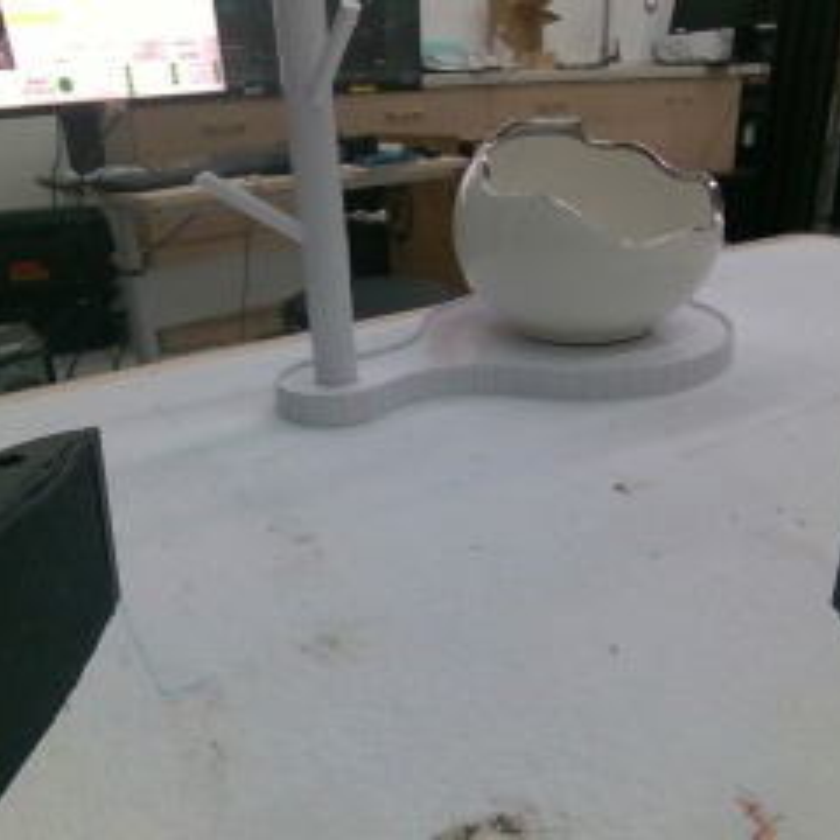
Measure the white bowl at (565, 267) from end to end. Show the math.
True size: about 12.3 cm
Edge pixels: (459, 191), (696, 286)
Apparent size = sqrt((696 - 459)^2 + (286 - 191)^2) = 255 px
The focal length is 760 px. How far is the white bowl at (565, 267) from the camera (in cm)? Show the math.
Depth = focal length * true size / apparent size = 760 * 12.3 / 255 = 36.7 cm
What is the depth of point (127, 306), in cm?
181.2
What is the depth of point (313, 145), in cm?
31.3
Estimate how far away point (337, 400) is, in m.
0.339
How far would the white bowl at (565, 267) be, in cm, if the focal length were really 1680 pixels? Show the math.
Depth = focal length * true size / apparent size = 1680 * 12.3 / 255 = 81.0 cm
